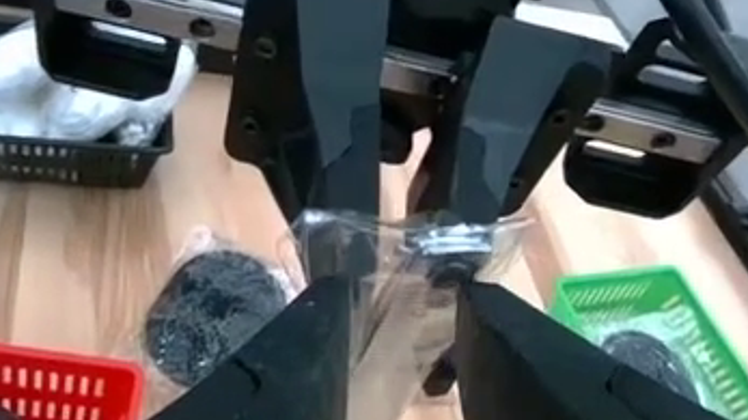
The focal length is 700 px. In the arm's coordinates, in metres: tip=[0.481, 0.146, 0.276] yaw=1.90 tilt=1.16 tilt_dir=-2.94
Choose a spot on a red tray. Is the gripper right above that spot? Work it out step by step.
Red tray: pixel (74, 395)
Where the gripper would land: (404, 300)
Offset right in the picture ≈ -0.071 m
Offset up in the picture ≈ 0.101 m (measured parallel to the ground, though from here the point appears below the landing spot)
Picture right, in the arm's axes = (cos(yaw), sin(yaw)) = (cos(1.90), sin(1.90)) = (-0.323, 0.946)
Picture up, in the arm's axes = (-sin(yaw), cos(yaw)) = (-0.946, -0.323)
Move = offset right × picture right + offset up × picture up = -0.071 × (-0.323, 0.946) + 0.101 × (-0.946, -0.323) = (-0.073, -0.100) m
Target = tip + move = (0.481, 0.146) + (-0.073, -0.100) = (0.408, 0.046) m
Distance to move = √((-0.073)² + (-0.100)²) = 0.124 m
Lined up (within 0.02 m)? 0.124 ≥ 0.02, so no
